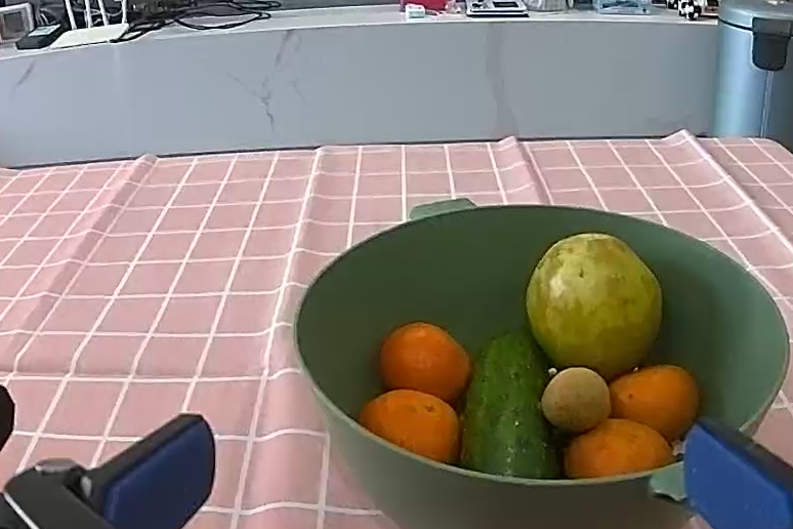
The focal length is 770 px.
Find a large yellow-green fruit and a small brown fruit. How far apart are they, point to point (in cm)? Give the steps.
Large yellow-green fruit: at (593, 304), depth ≈ 32.4 cm
Small brown fruit: at (575, 399), depth ≈ 29.9 cm
Difference across the image ≈ 3.7 cm
Depth difference = 32.4 - 29.9 = 2.5 cm
Straight-line distance = √(difference across the image² + depth difference²) = √(3.7² + 2.5²) = 4.5 cm
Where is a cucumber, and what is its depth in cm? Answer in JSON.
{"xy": [508, 407], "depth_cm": 30.2}
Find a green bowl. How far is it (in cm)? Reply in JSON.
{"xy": [757, 340], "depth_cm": 29.8}
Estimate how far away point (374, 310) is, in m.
0.352
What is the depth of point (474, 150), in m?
0.680
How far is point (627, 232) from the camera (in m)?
0.367
